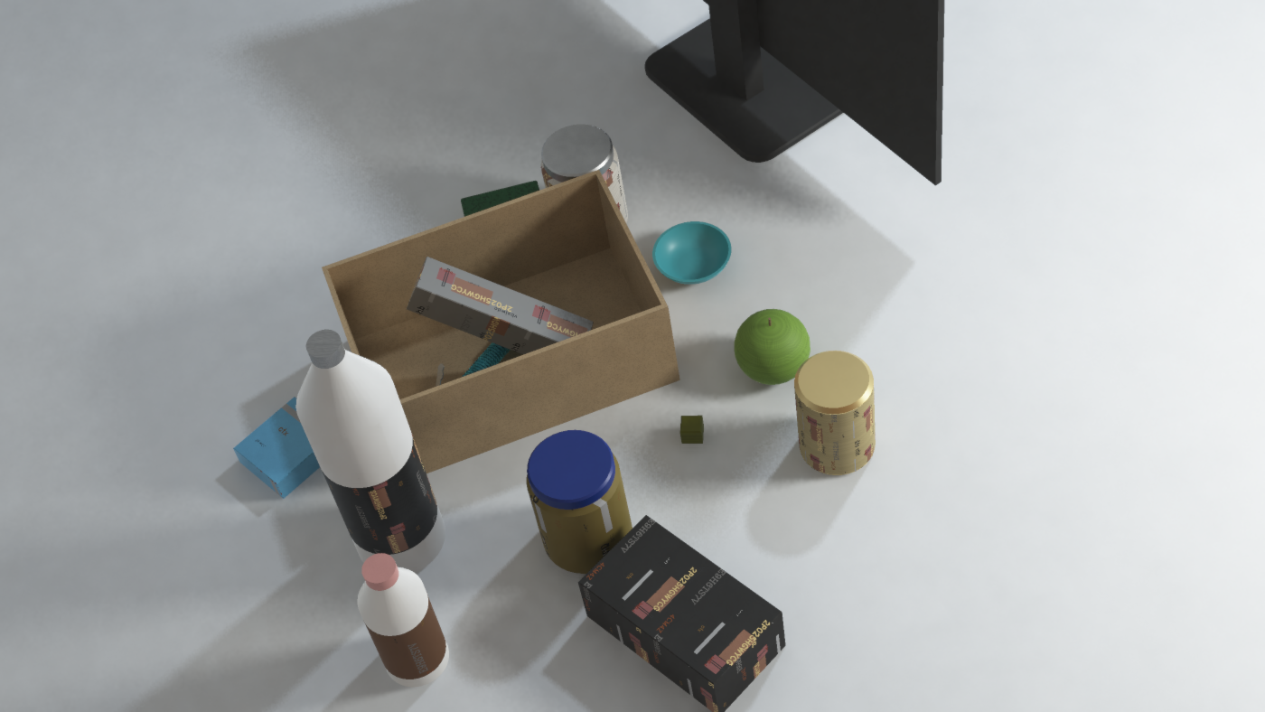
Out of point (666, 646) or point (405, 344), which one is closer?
point (666, 646)

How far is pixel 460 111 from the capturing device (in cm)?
220.4

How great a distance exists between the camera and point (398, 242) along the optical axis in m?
1.929

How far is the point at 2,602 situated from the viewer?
1.864 metres

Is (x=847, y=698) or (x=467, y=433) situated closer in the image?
(x=847, y=698)

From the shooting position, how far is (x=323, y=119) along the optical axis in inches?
87.48

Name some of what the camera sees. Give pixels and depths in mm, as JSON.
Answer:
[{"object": "bowl", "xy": [691, 252], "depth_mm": 2028}, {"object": "block", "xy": [691, 429], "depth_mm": 1868}]

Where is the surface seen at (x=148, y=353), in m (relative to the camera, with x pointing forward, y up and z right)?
(2.036, 0.002, -0.518)

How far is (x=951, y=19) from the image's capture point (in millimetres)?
2202

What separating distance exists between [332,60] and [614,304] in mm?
537

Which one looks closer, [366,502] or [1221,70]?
[366,502]

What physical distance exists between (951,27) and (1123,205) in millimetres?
327

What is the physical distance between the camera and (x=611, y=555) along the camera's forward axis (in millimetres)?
1741

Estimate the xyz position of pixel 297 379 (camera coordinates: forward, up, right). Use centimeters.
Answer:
(199.1, -2.4, -35.0)

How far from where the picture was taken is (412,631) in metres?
1.682

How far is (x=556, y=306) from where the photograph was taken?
200.6 cm

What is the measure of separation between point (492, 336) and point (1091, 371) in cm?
59.5

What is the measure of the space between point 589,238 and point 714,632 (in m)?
0.518
